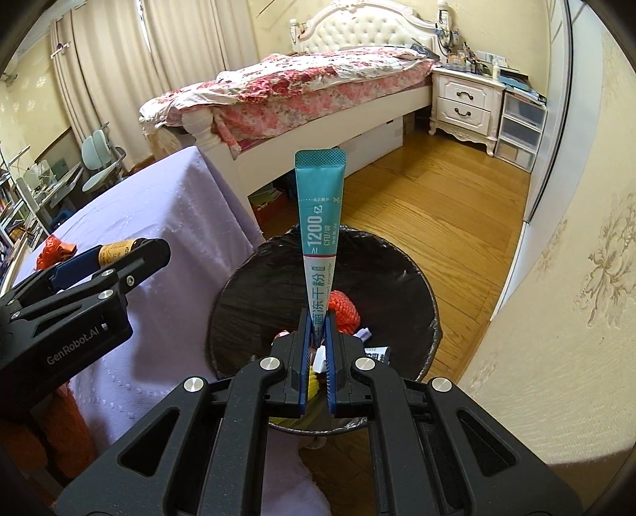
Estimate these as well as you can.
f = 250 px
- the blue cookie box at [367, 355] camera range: Not visible.
- the bin at [429, 294] observed depth: 253 mm.
- closer: the surface at [421, 411] or the surface at [445, 301]: The surface at [421, 411].
- closest between the surface at [408, 135] and the sachet at [320, 222]: The sachet at [320, 222].
- the surface at [353, 232] distance to camera: 337 mm.
